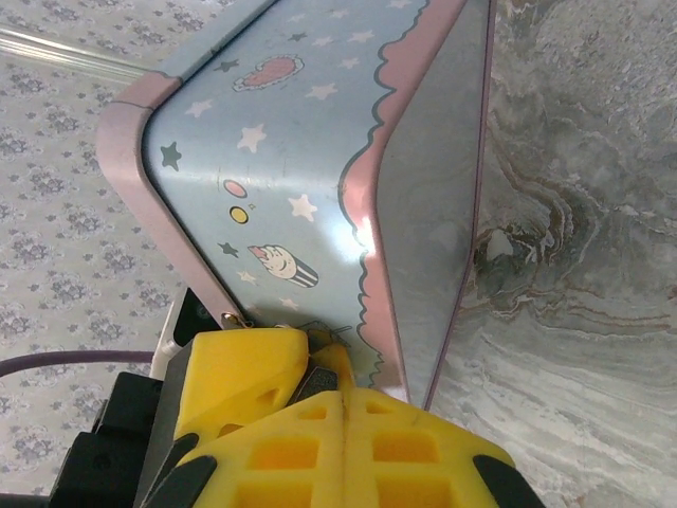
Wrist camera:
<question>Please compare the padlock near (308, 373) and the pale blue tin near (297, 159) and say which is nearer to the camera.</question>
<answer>the pale blue tin</answer>
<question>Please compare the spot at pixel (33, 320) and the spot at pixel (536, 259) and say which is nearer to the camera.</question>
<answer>the spot at pixel (536, 259)</answer>
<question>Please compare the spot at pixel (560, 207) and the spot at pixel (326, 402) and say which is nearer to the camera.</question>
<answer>the spot at pixel (326, 402)</answer>
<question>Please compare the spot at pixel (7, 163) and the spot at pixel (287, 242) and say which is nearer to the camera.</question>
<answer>the spot at pixel (287, 242)</answer>
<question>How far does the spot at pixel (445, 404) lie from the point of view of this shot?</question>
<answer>26.5 cm</answer>
